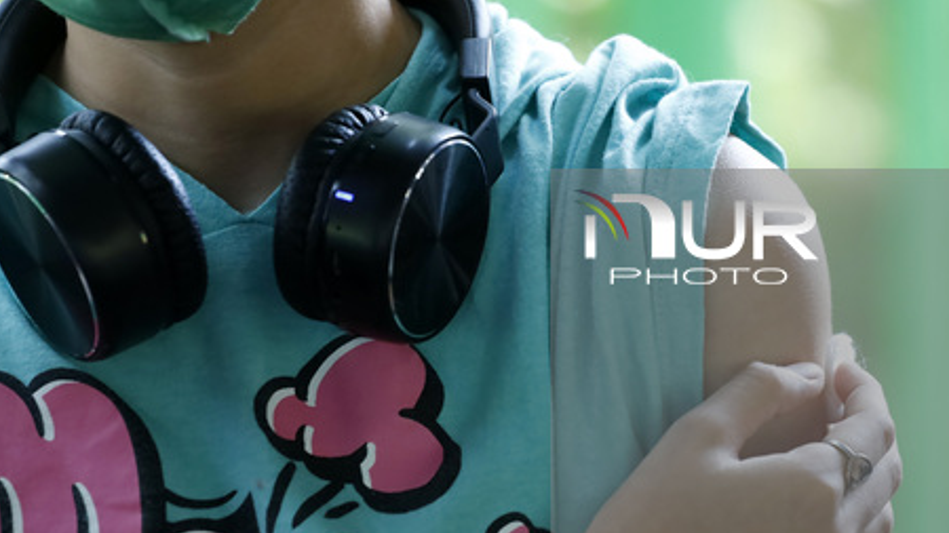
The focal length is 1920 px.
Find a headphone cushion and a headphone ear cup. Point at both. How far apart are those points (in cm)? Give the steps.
Headphone cushion: pixel (157, 203), depth ≈ 57.1 cm
Headphone ear cup: pixel (93, 234), depth ≈ 56.1 cm
Gap across the image ≈ 1.9 cm
Depth gap = 57.1 - 56.1 = 1.0 cm
Straight-line distance = √(gap across the image² + depth gap²) = √(1.9² + 1.0²) = 2.1 cm
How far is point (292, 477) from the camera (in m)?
0.614
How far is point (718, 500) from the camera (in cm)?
58.1
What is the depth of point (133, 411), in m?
0.611
